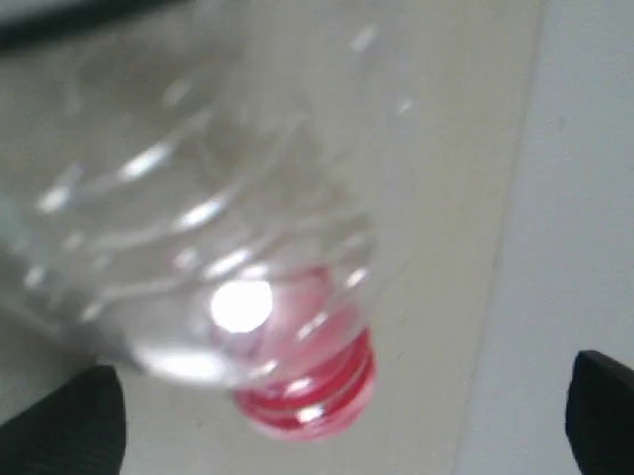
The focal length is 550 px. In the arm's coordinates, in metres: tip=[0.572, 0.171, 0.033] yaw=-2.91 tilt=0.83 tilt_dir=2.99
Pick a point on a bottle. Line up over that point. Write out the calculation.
Bottle: pixel (182, 230)
Where the gripper would land: (240, 313)
Error right in the image ≈ -0.012 m
Error up in the image ≈ 0.029 m
Image right, in the arm's axes = (cos(yaw), sin(yaw)) = (cos(-2.91), sin(-2.91)) = (-0.973, -0.230)
Image up, in the arm's axes = (-sin(yaw), cos(yaw)) = (0.230, -0.973)
Move = error right * image right + error up * image up = -0.012 * (-0.973, -0.230) + 0.029 * (0.230, -0.973) = (0.018, -0.025) m
Target = tip + move = (0.572, 0.171) + (0.018, -0.025) = (0.590, 0.146) m
Length of the move = sqrt(0.018^2 + (-0.025)^2) = 0.031 m
Lined up already (within 0.02 m)? 0.031 >= 0.02, so no
